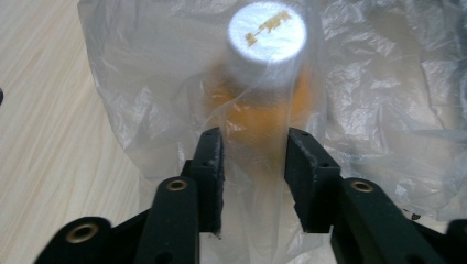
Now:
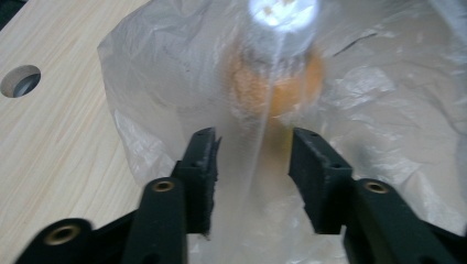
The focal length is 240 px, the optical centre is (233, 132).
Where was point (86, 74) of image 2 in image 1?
[55, 90]
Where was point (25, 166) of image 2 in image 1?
out of view
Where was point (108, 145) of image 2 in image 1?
[87, 168]
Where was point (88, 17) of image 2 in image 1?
[52, 26]
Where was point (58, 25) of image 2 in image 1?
[18, 37]
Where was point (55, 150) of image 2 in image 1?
[28, 178]
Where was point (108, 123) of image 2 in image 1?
[85, 144]
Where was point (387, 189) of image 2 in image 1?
on the gripper
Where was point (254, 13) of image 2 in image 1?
[236, 44]
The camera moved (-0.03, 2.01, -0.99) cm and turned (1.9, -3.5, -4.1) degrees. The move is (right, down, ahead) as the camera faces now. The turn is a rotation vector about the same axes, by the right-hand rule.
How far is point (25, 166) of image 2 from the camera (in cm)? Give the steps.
In image 1: out of view, so can't triangulate
Depth by eye ~ 25.0 cm
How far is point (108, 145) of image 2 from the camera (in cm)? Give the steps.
In image 1: (87, 168)
Lens distortion: small
Without the rotation = (87, 168) rotated by (-1.9, 3.5, 4.1) degrees = (103, 165)
Shift in y = 165 - 145 = 20 px
Pixels from centre = 165 - 132 = 33 px
Depth = (focal length * move down - pixels from centre * move ahead) / shift = (240 * 2.01 - 33 * (-0.99)) / 20 = (482.4 - (-32.67)) / 20 = 515.07 / 20 = 25.8 cm
